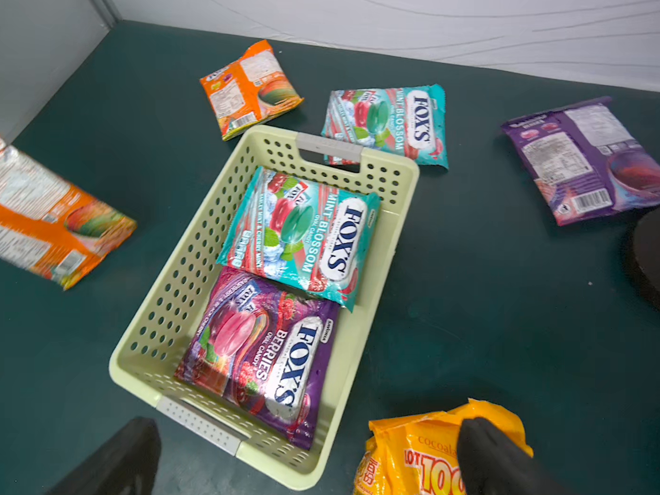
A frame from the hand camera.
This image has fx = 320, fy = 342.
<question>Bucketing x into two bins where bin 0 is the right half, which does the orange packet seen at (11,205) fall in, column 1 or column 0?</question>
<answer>column 1</answer>
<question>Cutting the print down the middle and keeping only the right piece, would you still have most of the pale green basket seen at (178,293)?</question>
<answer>no</answer>
